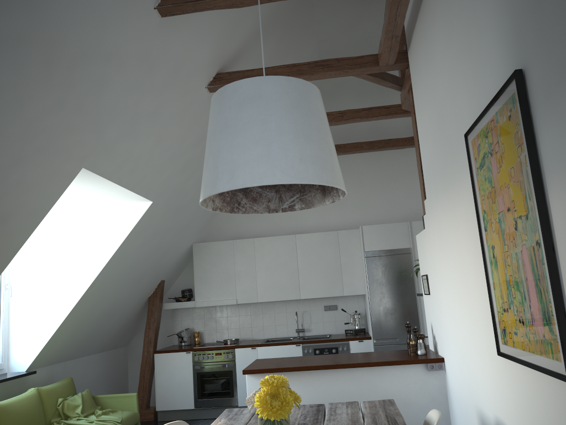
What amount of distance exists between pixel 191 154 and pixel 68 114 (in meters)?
2.04

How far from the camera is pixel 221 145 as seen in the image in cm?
212

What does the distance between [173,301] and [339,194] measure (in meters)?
5.60

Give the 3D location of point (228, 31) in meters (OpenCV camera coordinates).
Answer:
(-0.49, -1.61, 4.35)

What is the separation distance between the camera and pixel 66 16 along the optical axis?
275 cm

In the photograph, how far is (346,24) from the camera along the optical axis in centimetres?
608

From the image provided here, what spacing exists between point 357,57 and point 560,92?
3.03m

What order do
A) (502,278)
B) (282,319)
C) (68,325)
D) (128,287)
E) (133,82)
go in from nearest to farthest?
(502,278) → (133,82) → (68,325) → (128,287) → (282,319)

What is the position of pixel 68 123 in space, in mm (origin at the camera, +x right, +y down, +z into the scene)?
(-1447, -599, 3310)

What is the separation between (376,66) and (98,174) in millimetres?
2605

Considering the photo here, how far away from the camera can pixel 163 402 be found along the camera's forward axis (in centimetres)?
650

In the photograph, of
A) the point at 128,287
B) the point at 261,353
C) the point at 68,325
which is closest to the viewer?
the point at 68,325

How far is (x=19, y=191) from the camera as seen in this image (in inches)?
130

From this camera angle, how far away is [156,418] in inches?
264

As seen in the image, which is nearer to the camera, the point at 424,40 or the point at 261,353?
the point at 424,40

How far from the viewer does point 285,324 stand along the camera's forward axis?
7.22 m

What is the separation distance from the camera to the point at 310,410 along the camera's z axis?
3089 millimetres

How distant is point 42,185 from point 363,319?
16.2ft

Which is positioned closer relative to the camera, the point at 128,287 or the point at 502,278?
the point at 502,278

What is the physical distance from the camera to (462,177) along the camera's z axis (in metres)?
2.96

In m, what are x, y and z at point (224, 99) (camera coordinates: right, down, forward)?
(-0.26, -0.51, 2.20)

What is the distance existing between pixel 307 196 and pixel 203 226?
460 centimetres

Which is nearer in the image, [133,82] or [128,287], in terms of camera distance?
[133,82]
